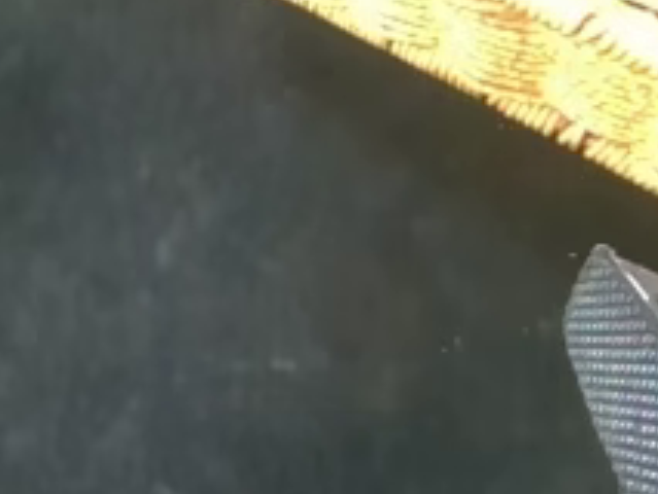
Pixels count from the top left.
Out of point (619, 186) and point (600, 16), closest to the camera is point (600, 16).
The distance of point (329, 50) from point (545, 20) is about 9.3 cm.
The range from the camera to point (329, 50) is 31.5 cm.
